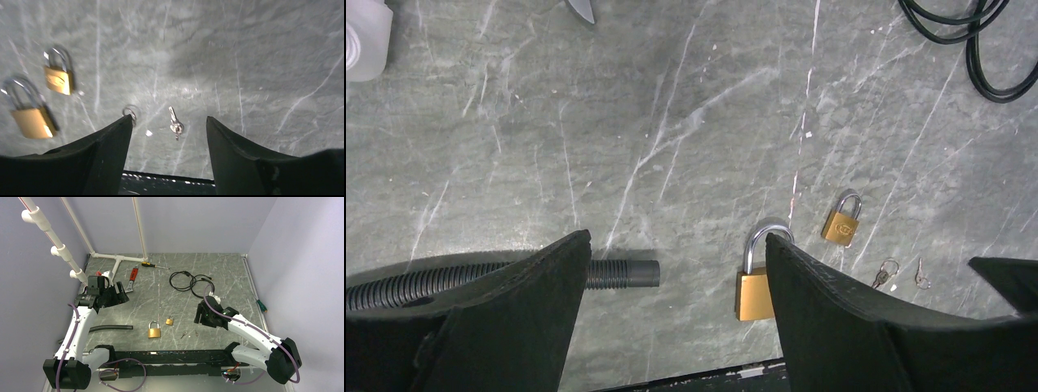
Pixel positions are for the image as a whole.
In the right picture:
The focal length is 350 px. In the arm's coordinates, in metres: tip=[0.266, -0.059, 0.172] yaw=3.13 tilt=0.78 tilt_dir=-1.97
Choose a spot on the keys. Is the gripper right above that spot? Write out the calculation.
Keys: at (885, 273)
Where the gripper would land: (617, 185)
Gap right in the image: about 0.324 m
Gap up in the image: about -0.122 m
Image right, in the arm's axes = (cos(yaw), sin(yaw)) = (cos(3.13), sin(3.13)) = (-1.000, 0.012)
Image up, in the arm's axes = (-sin(yaw), cos(yaw)) = (-0.012, -1.000)
Move = gap right * image right + gap up * image up = 0.324 * (-1.000, 0.012) + (-0.122) * (-0.012, -1.000) = (-0.323, 0.126) m
Target = tip + move = (0.266, -0.059) + (-0.323, 0.126) = (-0.057, 0.067) m
Distance to move = sqrt((-0.323)^2 + 0.126^2) = 0.347 m
Lined up (within 0.02 m)? 0.347 >= 0.02, so no
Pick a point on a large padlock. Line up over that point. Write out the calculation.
Large padlock: at (755, 286)
Where the gripper would land: (617, 185)
Gap right in the image: about 0.132 m
Gap up in the image: about -0.104 m
Image right, in the arm's axes = (cos(yaw), sin(yaw)) = (cos(3.13), sin(3.13)) = (-1.000, 0.012)
Image up, in the arm's axes = (-sin(yaw), cos(yaw)) = (-0.012, -1.000)
Move = gap right * image right + gap up * image up = 0.132 * (-1.000, 0.012) + (-0.104) * (-0.012, -1.000) = (-0.131, 0.106) m
Target = tip + move = (0.266, -0.059) + (-0.131, 0.106) = (0.135, 0.047) m
Distance to move = sqrt((-0.131)^2 + 0.106^2) = 0.169 m
Lined up to begin with (within 0.02 m)? 0.169 >= 0.02, so no
